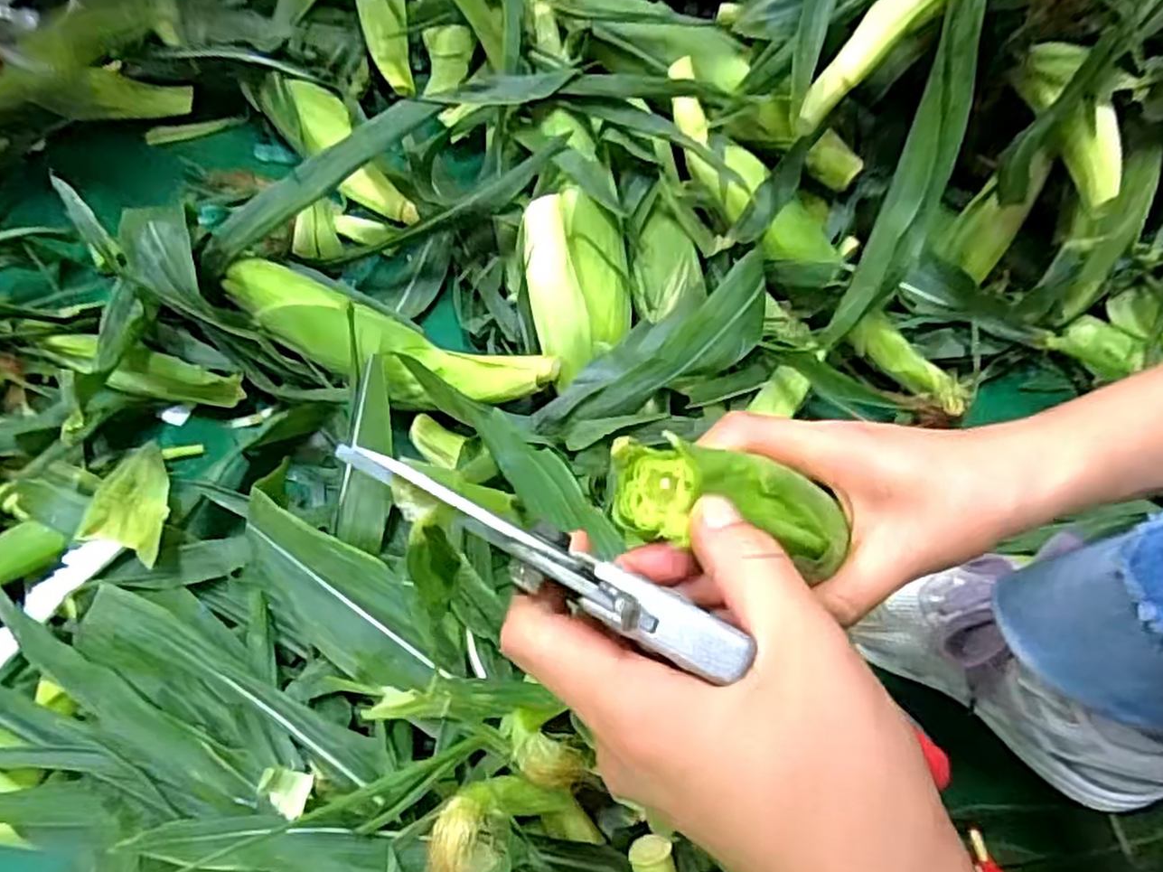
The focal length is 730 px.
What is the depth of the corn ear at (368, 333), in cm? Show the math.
Edge pixels: (222, 282), (534, 391)
True span ≈ 25.0 cm
Span in the image = sqrt((534 - 222)^2 + (391 - 282)^2) = 330 px
Depth = focal length * true span / span in the image = 730 * 25.0 / 330 = 55.3 cm
